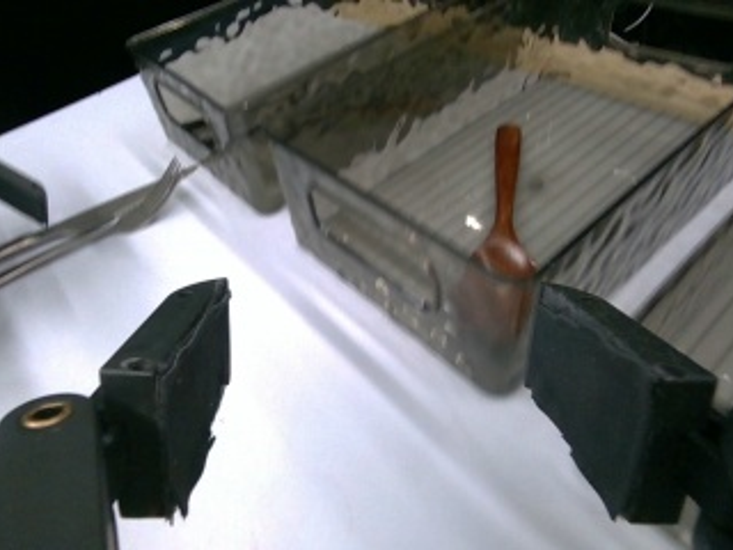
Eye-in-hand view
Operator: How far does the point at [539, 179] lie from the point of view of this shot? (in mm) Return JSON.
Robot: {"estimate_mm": 306}
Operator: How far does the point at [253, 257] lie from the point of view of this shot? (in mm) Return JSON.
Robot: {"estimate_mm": 290}
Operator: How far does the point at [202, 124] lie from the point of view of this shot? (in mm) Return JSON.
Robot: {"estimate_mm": 331}
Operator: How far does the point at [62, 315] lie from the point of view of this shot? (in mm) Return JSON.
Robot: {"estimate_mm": 278}
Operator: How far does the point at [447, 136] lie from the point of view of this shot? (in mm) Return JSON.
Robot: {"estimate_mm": 345}
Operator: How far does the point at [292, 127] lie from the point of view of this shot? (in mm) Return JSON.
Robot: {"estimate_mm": 270}
